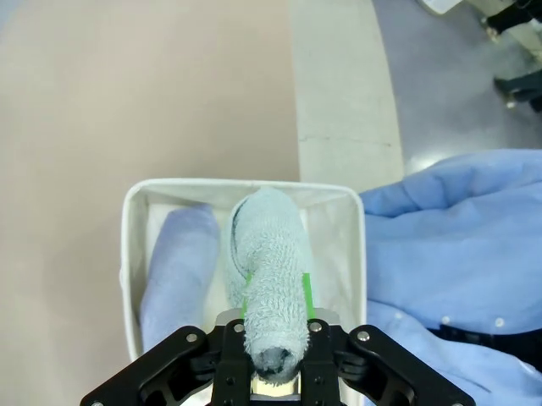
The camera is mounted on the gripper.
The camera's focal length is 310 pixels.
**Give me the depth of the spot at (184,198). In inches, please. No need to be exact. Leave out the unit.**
15

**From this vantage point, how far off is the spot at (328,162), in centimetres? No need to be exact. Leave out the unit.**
153

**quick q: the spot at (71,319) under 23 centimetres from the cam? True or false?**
False

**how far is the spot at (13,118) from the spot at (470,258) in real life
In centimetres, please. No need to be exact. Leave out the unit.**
71

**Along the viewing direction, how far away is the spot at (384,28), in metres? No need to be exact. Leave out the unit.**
1.80

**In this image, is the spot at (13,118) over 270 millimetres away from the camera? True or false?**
True

